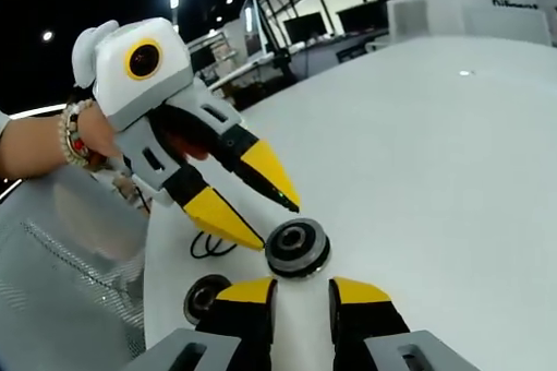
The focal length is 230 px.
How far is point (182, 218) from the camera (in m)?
0.252
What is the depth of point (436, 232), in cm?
12.8
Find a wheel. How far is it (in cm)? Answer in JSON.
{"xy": [298, 249], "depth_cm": 13.6}
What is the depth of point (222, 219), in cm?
11.9
